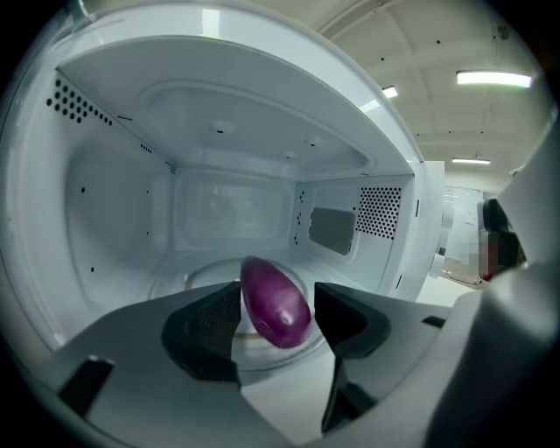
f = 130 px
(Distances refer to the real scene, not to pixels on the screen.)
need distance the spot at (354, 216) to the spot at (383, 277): approximately 0.10 m
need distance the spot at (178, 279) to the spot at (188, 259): approximately 0.06 m
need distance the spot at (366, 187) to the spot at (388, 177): approximately 0.04 m
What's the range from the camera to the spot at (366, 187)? approximately 0.17 m
